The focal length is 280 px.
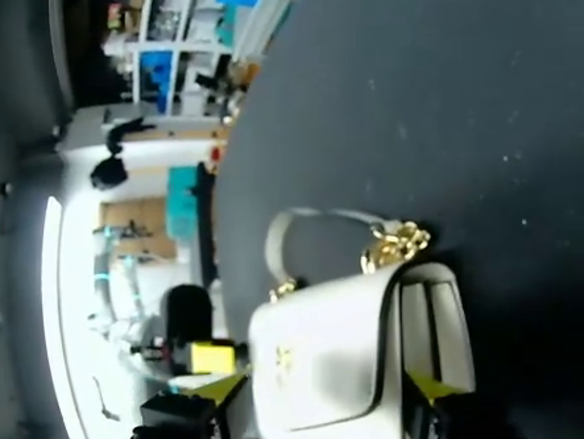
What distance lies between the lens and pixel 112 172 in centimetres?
256.4

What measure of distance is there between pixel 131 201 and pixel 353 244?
11.618ft

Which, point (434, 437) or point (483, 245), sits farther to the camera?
point (483, 245)

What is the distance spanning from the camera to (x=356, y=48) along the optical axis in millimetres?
189

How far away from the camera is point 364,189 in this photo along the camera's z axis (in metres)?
0.18

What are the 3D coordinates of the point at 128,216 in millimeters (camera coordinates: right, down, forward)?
(-1970, -114, 2974)

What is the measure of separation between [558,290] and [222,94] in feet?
6.87

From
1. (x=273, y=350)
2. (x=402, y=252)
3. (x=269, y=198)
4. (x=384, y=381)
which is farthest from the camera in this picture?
(x=269, y=198)

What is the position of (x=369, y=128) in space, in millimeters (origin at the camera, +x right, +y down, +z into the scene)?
(50, -62, 176)

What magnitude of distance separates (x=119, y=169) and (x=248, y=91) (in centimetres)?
277.3

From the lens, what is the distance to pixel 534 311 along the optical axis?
73 mm

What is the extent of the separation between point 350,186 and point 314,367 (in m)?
0.12

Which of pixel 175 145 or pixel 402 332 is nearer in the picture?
pixel 402 332

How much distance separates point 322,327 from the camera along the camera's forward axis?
0.415 ft

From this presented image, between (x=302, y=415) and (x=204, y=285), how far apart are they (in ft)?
4.04

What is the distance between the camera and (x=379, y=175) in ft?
0.55

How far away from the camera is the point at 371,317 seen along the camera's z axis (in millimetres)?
96

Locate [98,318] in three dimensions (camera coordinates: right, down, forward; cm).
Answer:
(-90.6, 39.3, 100.0)

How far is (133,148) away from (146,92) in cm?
79.4

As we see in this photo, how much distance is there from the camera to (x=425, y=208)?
0.434ft

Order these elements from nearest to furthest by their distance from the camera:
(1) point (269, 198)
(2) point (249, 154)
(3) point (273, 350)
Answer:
(3) point (273, 350) → (1) point (269, 198) → (2) point (249, 154)

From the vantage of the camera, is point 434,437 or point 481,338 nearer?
point 434,437

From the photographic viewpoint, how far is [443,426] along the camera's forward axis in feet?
0.17
